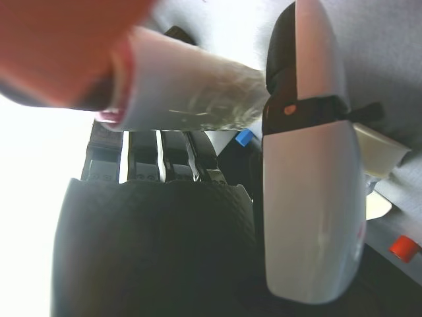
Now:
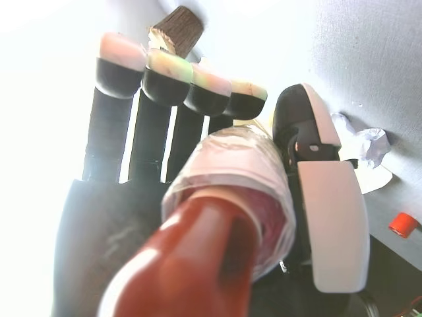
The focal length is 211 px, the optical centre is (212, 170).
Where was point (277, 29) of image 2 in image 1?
[262, 55]
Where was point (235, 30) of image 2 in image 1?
[224, 52]
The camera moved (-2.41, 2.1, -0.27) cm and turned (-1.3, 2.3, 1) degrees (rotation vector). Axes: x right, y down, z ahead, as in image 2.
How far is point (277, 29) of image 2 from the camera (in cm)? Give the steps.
Match in image 1: (262, 55)
Lens distortion: too large to triangulate
Depth: about 18.5 cm
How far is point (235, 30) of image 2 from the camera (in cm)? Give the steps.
Match in image 1: (224, 52)
Lens distortion: small
With the camera's turn undone = (224, 52) rotated by (1.3, -2.3, -1) degrees = (213, 46)
Parallax in x = 213 - 235 = -22 px
Pixels from centre = 213 - 212 = 1 px
Depth = (focal length * move right - pixels from centre * move ahead) / parallax = (211 * (-2.41) - 1 * (-0.27)) / (-22) = (-508.51 - (-0.27)) / (-22) = -508.24 / (-22) = 23.1 cm
